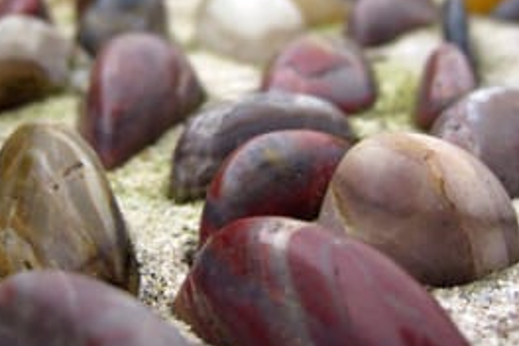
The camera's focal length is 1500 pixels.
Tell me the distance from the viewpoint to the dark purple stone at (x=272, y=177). 33.5 cm.
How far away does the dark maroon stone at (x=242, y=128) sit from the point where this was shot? 36.7 cm.
